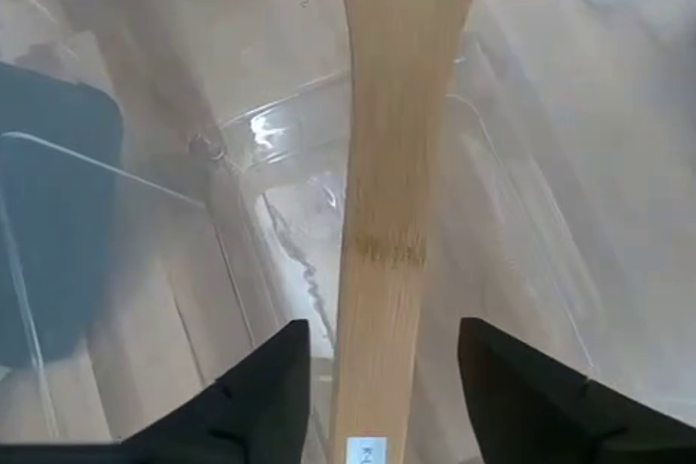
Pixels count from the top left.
how far do the fingers have to go forward to get to the light wooden utensil seen at (391, 208)
Use a full sentence.
Along where the gripper points, the separation between its tips and the light wooden utensil seen at (391, 208) is 2.0 centimetres.

Going by the picture from the wrist, should the gripper shift up or shift down to point at the light wooden utensil seen at (391, 208)? Use a full sentence.
In the camera picture, the vertical way to aim at the light wooden utensil seen at (391, 208) is up.

